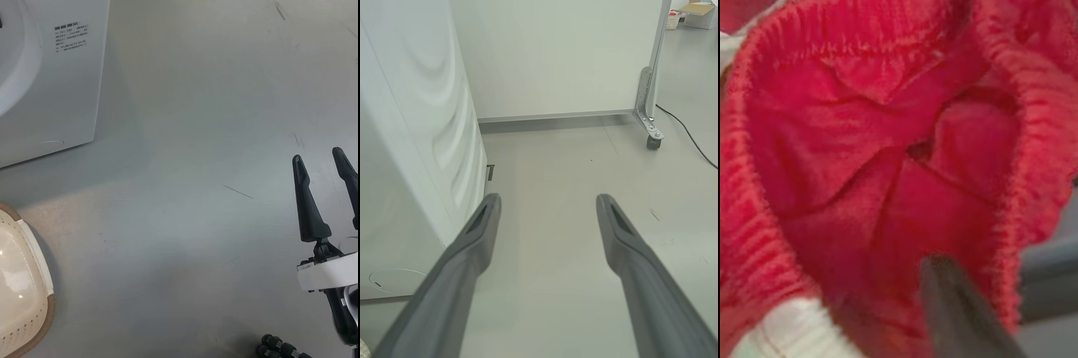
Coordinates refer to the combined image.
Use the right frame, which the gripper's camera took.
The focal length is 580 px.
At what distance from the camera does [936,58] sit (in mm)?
120

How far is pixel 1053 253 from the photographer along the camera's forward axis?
0.360ft

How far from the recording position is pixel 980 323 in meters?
0.09

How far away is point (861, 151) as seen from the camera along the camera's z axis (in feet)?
0.38

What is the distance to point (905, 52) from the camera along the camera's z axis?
0.12 m
